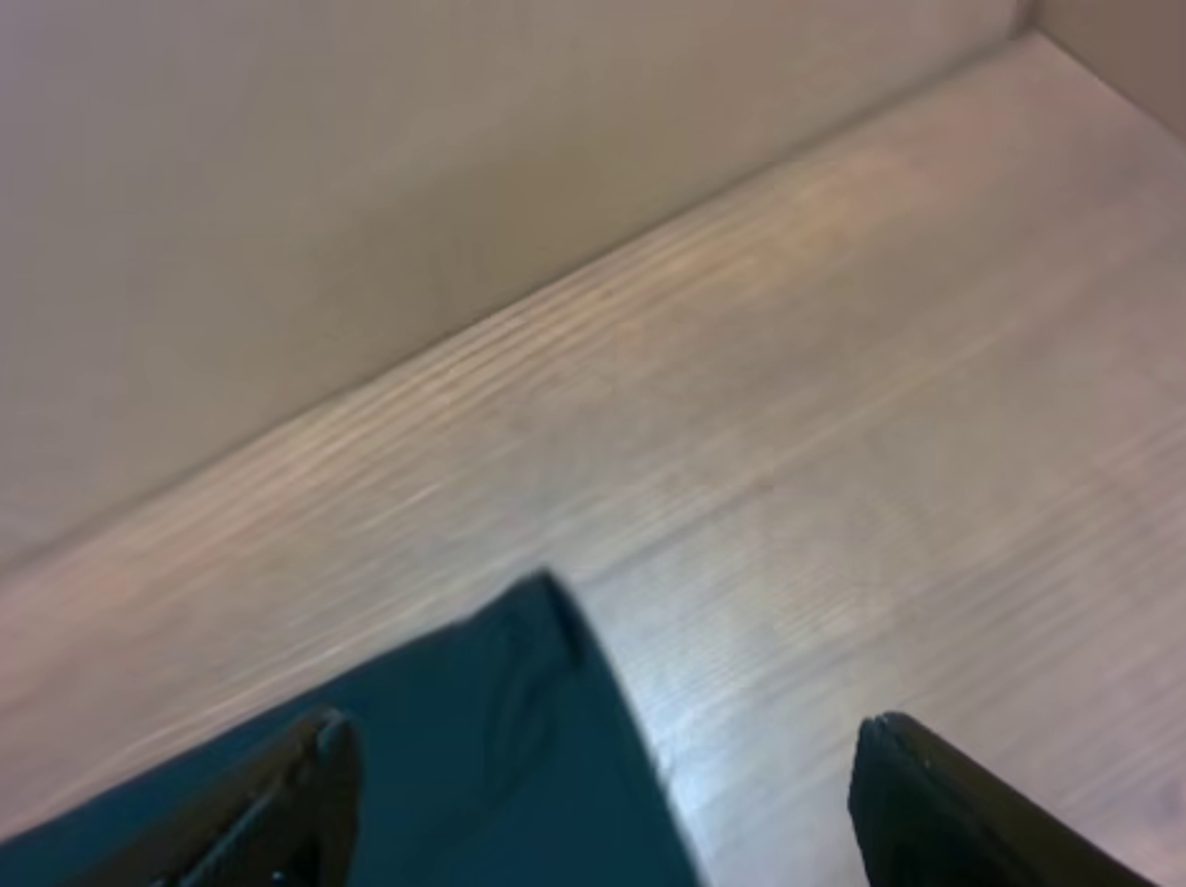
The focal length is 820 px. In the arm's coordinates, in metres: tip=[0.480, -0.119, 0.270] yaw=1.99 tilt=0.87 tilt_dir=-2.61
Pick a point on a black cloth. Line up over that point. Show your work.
Black cloth: at (514, 807)
Going straight down, the gripper lands at: (688, 808)
Gap right in the image ≈ -0.076 m
Gap up in the image ≈ 0.000 m
Image right, in the arm's axes = (cos(yaw), sin(yaw)) = (cos(1.99), sin(1.99)) = (-0.407, 0.913)
Image up, in the arm's axes = (-sin(yaw), cos(yaw)) = (-0.913, -0.407)
Move = gap right × image right + gap up × image up = -0.076 × (-0.407, 0.913) + 0.000 × (-0.913, -0.407) = (0.031, -0.069) m
Goal = tip + move = (0.480, -0.119) + (0.031, -0.069) = (0.511, -0.188) m
Distance to move = √(0.031² + (-0.069)²) = 0.076 m
Lined up already (within 0.02 m)? 0.076 ≥ 0.02, so no
